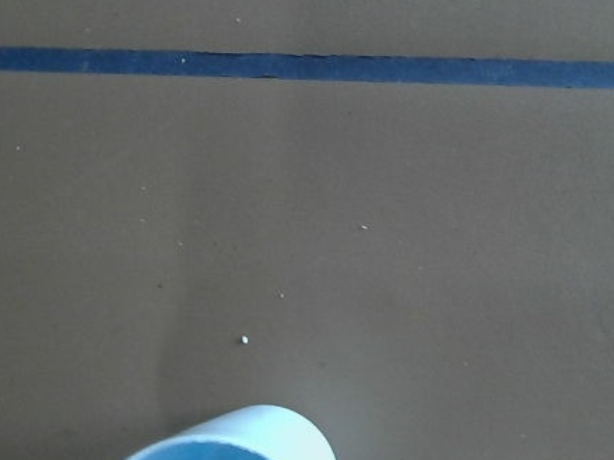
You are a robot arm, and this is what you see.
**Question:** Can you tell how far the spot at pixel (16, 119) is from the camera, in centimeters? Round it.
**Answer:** approximately 27 cm

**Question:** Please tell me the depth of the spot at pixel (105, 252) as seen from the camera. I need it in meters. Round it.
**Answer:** approximately 0.27 m

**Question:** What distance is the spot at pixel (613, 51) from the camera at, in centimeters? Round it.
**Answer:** approximately 24 cm

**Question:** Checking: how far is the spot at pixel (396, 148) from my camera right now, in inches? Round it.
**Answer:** approximately 10 in

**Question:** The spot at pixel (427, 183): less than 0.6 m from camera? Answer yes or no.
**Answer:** yes

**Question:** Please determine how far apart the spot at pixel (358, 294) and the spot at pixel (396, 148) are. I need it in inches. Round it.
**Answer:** approximately 2 in

